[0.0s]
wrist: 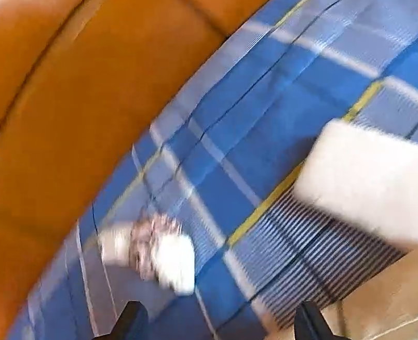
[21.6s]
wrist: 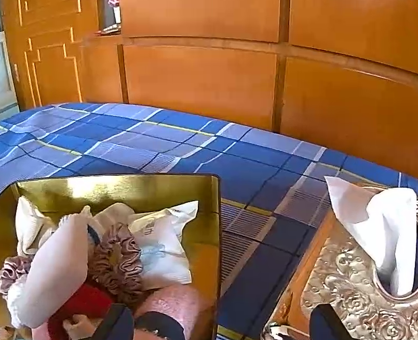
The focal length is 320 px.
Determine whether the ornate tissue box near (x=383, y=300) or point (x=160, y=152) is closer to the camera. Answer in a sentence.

Between point (x=160, y=152) and the ornate tissue box near (x=383, y=300), the nearer to the camera turns out to be the ornate tissue box near (x=383, y=300).

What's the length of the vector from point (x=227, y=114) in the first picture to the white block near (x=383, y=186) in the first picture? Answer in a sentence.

As the crow flies, point (x=227, y=114) in the first picture to the white block near (x=383, y=186) in the first picture is 17.5 cm.

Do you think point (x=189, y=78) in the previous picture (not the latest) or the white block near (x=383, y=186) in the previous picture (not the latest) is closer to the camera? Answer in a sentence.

Of point (x=189, y=78) in the previous picture (not the latest) and the white block near (x=383, y=186) in the previous picture (not the latest), the camera is closer to the white block near (x=383, y=186) in the previous picture (not the latest).

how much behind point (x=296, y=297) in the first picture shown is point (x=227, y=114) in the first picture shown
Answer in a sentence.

Point (x=227, y=114) in the first picture shown is more remote from the camera than point (x=296, y=297) in the first picture shown by 12.7 cm.

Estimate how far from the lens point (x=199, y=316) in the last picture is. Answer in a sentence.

In camera coordinates, point (x=199, y=316) in the last picture has a depth of 20.7 cm.

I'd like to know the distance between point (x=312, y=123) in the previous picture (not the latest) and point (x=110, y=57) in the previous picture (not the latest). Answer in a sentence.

From point (x=312, y=123) in the previous picture (not the latest) to point (x=110, y=57) in the previous picture (not the latest) it is 25.7 cm.

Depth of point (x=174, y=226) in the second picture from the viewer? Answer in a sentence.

The range from the camera to point (x=174, y=226) in the second picture is 29.0 cm.

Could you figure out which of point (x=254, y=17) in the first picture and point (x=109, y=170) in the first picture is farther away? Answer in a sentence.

Of point (x=254, y=17) in the first picture and point (x=109, y=170) in the first picture, the camera is farther from point (x=109, y=170) in the first picture.

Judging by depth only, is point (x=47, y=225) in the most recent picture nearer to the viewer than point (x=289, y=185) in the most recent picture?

Yes.

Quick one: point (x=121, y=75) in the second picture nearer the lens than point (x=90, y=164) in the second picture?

No.

